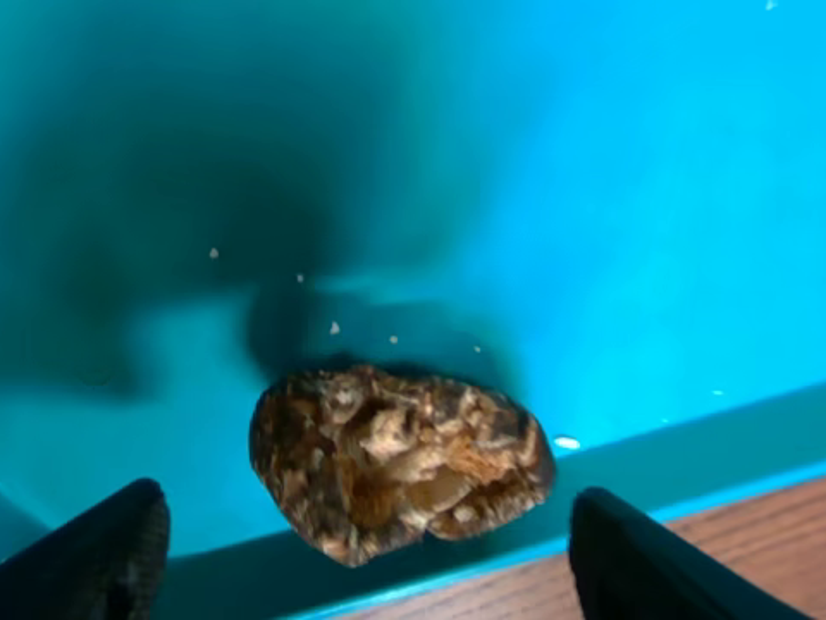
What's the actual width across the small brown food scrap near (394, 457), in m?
The small brown food scrap near (394, 457): about 0.03 metres.
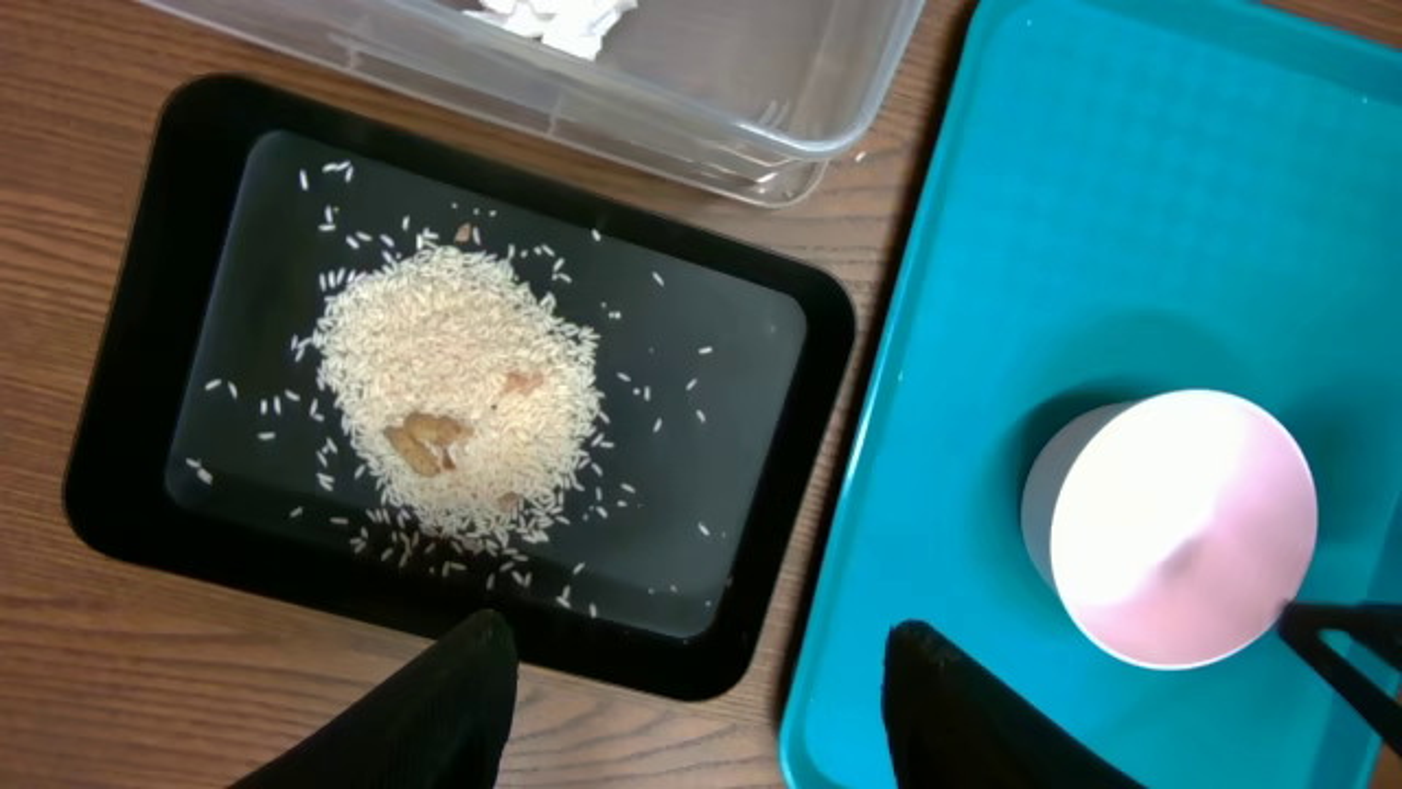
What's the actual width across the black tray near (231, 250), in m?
The black tray near (231, 250): about 0.27 metres.
